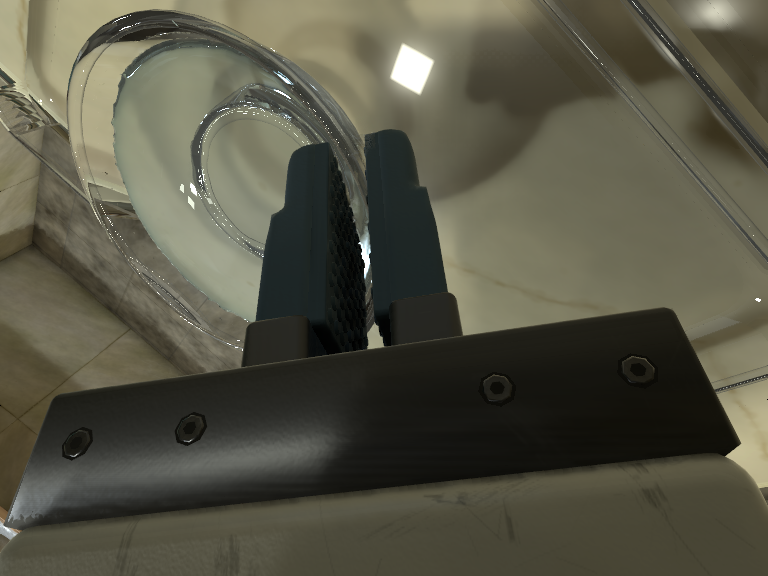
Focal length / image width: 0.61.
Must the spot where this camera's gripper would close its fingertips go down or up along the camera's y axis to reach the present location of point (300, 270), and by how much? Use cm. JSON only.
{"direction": "down", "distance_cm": 2.2}

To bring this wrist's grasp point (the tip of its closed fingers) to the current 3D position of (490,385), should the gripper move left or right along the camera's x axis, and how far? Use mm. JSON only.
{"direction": "right", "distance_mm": 20}

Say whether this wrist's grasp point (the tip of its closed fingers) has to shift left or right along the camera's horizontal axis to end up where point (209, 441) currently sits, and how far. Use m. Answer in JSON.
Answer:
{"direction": "left", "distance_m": 0.019}

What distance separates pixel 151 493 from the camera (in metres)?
0.063

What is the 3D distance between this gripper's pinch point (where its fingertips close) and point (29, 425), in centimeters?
214.0

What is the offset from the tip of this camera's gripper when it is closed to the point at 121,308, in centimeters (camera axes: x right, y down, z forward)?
(-111.9, 11.3, 191.1)

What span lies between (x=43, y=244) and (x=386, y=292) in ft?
7.859

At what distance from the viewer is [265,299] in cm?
8.8

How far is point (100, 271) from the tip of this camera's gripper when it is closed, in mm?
2135

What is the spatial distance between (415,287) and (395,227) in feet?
0.049

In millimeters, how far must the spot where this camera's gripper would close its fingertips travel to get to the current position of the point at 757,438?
169

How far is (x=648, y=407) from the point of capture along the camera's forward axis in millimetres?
58

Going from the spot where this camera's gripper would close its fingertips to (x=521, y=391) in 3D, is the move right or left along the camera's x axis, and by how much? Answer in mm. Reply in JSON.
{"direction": "right", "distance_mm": 23}

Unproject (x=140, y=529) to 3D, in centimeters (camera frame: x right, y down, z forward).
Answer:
(-3.1, 3.1, 6.0)

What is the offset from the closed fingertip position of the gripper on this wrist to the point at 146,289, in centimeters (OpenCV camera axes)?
(-92.4, 3.1, 173.4)

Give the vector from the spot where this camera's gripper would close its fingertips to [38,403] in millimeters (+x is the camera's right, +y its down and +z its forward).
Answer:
(-1296, 461, 1665)

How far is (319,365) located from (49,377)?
2227 mm

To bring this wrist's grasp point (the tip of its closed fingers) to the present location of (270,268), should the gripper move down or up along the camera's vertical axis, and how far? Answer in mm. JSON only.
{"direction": "down", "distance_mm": 22}

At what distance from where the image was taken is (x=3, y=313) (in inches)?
73.29

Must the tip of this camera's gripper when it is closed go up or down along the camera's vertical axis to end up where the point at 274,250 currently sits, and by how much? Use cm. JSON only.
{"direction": "down", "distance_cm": 1.8}
